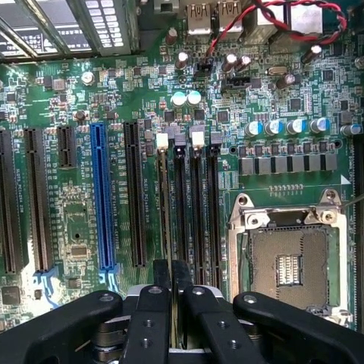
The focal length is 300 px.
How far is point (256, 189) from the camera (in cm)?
19.1
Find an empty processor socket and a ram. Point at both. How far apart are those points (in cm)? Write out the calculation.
Empty processor socket: at (287, 265), depth ≈ 19.2 cm
Ram: at (164, 205), depth ≈ 18.9 cm
Offset across the image ≈ 8.9 cm
Depth offset = 19.2 - 18.9 = 0.3 cm
Total distance = √(offset across the image² + depth offset²) = √(8.9² + 0.3²) = 8.9 cm
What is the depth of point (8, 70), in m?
0.189
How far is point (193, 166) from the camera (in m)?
0.187
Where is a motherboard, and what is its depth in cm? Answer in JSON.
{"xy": [79, 205], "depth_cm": 19.4}
